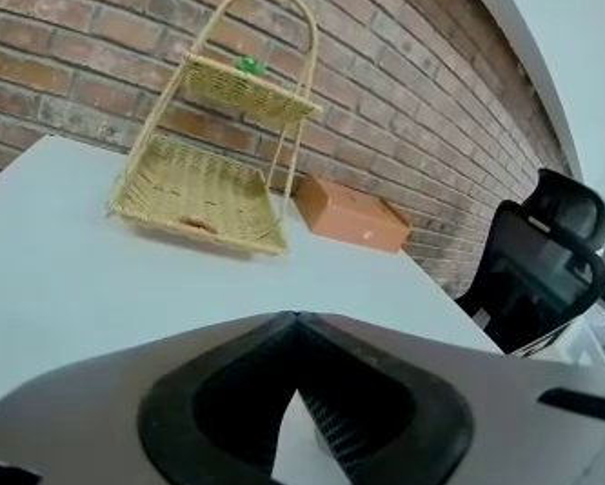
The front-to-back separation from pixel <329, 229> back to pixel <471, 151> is 29.2 cm.
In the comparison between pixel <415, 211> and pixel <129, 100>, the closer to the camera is pixel <129, 100>.
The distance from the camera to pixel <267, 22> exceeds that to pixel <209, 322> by 11.7 cm.
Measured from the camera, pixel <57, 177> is 29.6 cm away.
